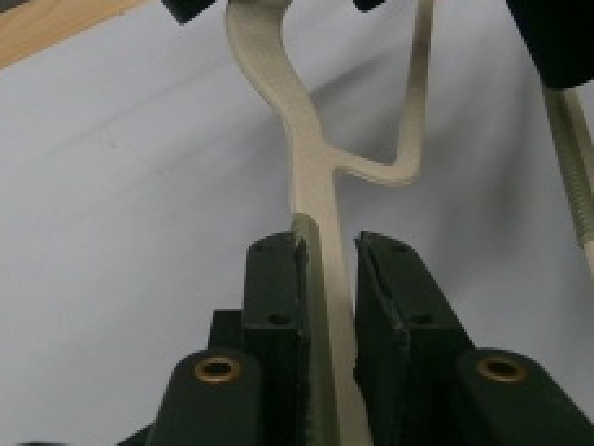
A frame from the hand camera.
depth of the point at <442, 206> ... 23.0cm
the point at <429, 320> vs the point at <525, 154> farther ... The point at <525, 154>
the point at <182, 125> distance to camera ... 27.0cm
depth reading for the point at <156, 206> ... 24.2cm
